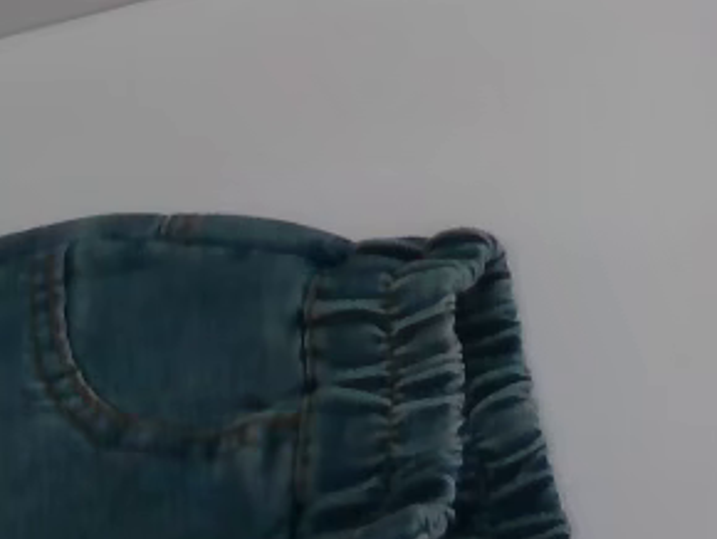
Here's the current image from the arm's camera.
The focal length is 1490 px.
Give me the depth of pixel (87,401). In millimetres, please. approx. 407 millimeters
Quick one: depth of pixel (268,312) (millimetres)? approx. 405 millimeters
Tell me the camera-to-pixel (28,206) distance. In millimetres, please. approx. 469 millimeters
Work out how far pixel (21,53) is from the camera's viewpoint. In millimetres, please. approx. 511 millimeters
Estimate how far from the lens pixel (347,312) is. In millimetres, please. approx. 393 millimeters
